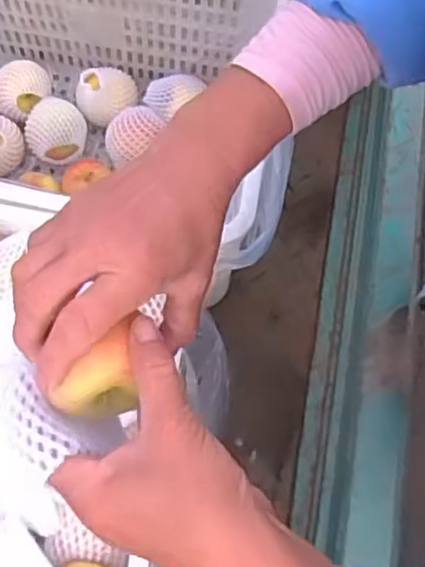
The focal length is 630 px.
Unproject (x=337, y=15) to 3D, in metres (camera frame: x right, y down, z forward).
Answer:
(0.073, -0.155, 0.351)

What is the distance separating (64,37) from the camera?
0.899 meters

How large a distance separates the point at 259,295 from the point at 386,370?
37.2 cm

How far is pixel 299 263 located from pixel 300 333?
0.434 feet

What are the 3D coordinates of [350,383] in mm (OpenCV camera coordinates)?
(121, 82, 619)

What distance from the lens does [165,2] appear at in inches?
31.47

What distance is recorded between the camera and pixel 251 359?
852mm

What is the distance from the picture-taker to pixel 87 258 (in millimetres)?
332

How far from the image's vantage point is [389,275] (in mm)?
655

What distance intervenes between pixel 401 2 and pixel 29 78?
0.679m

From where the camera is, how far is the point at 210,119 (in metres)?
0.349

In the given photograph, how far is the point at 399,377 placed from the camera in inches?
24.13

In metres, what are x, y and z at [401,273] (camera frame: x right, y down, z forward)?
(0.181, -0.016, 0.654)

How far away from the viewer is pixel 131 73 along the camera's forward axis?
0.958 metres

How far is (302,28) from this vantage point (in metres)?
0.352
